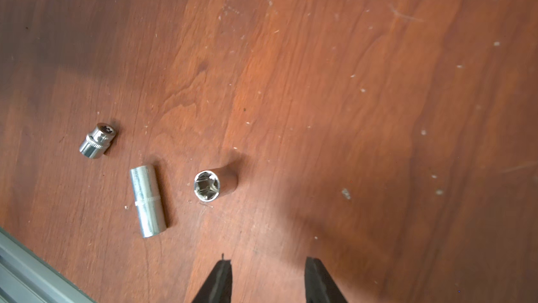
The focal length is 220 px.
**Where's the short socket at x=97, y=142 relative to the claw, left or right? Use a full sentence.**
With respect to the fingers, the short socket at x=97, y=142 is located on the left.

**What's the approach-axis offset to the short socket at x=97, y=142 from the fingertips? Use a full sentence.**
To be level with the short socket at x=97, y=142, the gripper must still advance 3.7 inches.

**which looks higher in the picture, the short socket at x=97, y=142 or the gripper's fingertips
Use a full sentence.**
In the picture, the short socket at x=97, y=142 appears higher than the gripper's fingertips.

